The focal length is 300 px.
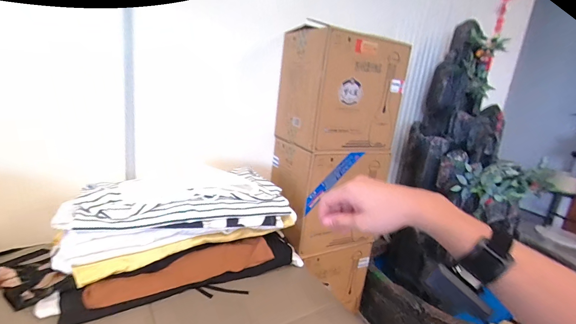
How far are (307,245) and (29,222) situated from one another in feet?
2.903

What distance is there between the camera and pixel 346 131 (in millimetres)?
1028

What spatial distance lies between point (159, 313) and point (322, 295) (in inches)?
14.01

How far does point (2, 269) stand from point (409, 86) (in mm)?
1764

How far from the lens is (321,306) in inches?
25.96

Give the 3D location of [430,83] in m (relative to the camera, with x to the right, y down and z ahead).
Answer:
(0.727, -0.402, 1.535)

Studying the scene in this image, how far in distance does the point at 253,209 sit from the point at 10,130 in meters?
0.712

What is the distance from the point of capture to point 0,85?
0.798 meters

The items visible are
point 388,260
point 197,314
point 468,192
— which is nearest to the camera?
point 197,314

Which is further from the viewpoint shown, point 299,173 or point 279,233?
point 299,173

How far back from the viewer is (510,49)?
87.82 inches

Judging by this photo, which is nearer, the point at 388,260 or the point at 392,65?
the point at 392,65

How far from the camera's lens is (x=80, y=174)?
0.939m

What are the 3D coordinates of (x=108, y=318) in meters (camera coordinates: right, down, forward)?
(-0.345, 0.301, 0.580)

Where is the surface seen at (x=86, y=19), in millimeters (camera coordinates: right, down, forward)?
(-562, -400, 842)

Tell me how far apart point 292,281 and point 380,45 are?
0.784 metres

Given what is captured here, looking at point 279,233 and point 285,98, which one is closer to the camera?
point 279,233

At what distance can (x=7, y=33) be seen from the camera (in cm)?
77.8

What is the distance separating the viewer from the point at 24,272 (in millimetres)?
675

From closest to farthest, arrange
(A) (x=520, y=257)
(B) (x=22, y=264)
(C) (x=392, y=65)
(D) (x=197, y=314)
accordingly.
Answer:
(A) (x=520, y=257), (D) (x=197, y=314), (B) (x=22, y=264), (C) (x=392, y=65)

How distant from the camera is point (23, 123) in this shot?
0.847m

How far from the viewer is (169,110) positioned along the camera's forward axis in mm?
1417

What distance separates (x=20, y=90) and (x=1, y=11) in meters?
0.197
